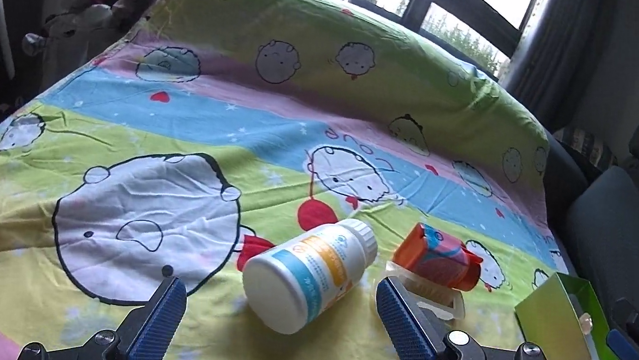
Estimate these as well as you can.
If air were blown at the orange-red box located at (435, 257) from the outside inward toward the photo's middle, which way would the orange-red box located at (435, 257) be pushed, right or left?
Left.
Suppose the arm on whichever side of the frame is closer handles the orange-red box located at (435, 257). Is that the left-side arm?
No.
